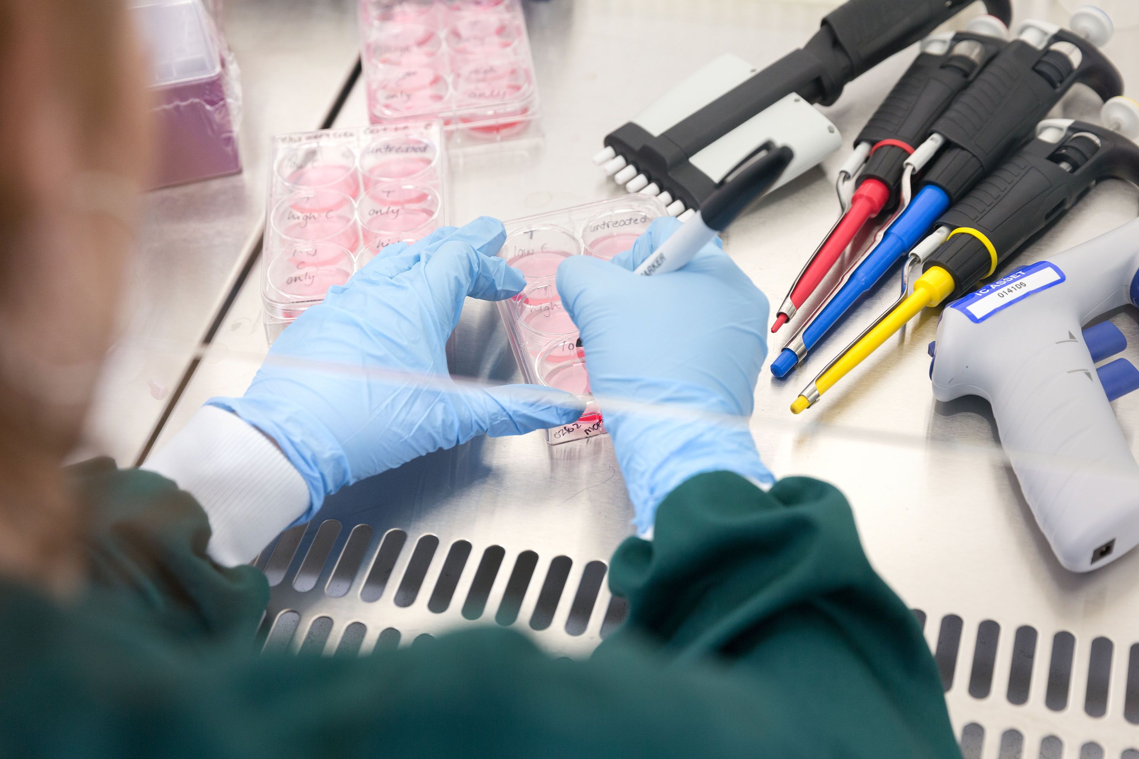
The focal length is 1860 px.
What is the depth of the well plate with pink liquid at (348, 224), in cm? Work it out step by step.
Opposite edges: (275, 139), (273, 341)
Actual size ≈ 9.6 cm
Size in pixels = √((275 − 273)² + (341 − 139)²) = 202 px
Depth = focal length × actual size ÷ size in pixels = 1860 × 9.6 ÷ 202 = 88.4 cm
